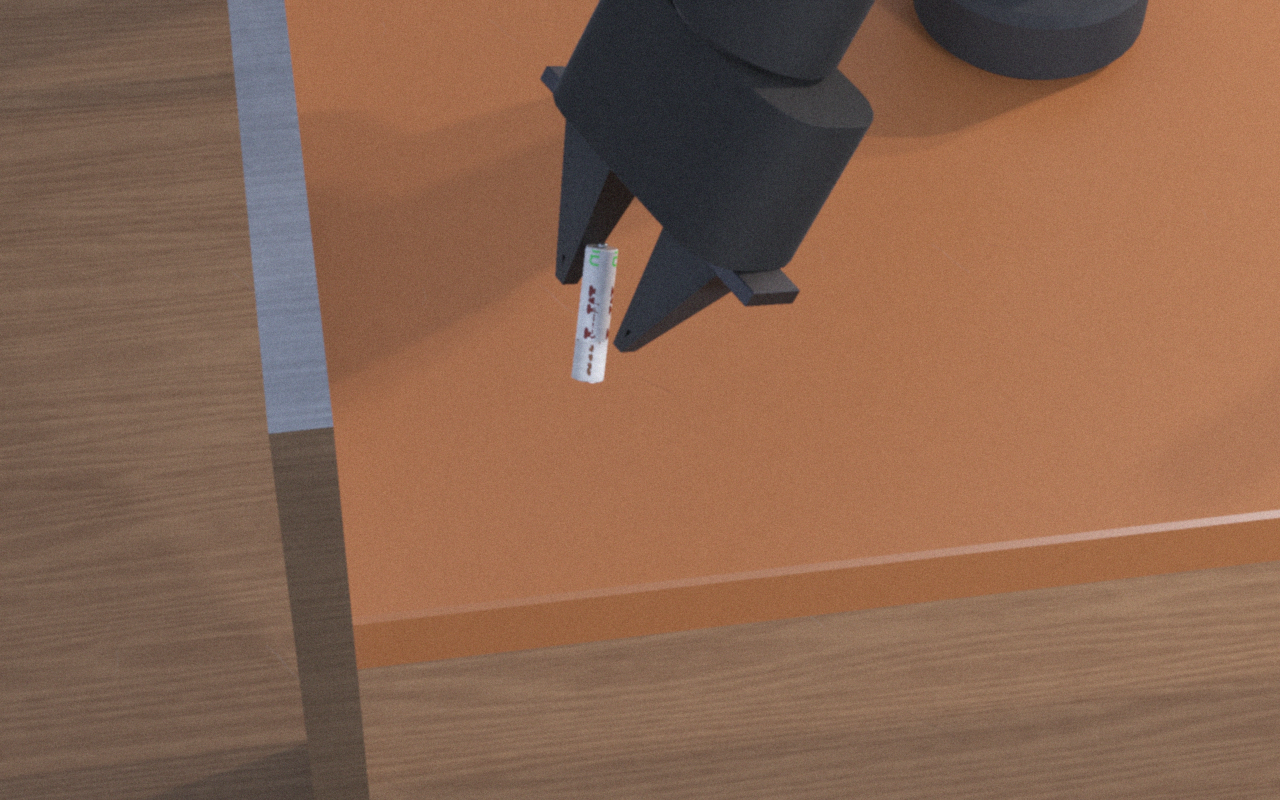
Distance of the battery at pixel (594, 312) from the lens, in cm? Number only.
87.6

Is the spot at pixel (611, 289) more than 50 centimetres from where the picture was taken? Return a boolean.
true

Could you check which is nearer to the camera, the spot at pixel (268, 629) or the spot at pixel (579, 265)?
spot at pixel (579, 265)

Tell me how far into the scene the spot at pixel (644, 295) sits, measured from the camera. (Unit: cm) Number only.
85.6

